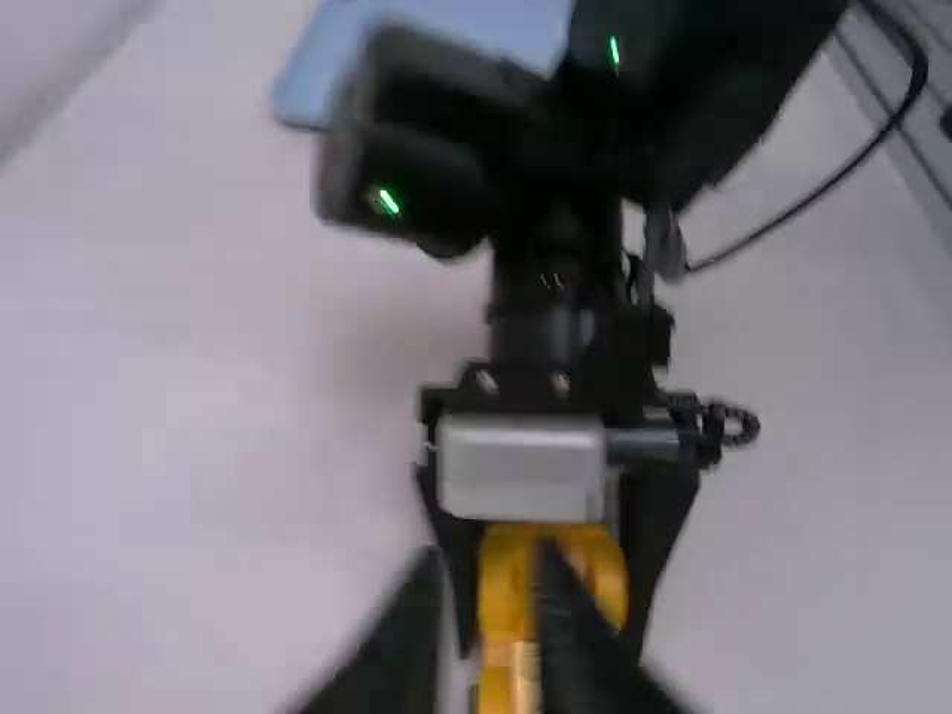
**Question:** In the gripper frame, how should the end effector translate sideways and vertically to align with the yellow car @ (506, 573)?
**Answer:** right: 0.006 m; down: 0.094 m

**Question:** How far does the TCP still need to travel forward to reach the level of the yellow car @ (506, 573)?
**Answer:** 0.091 m

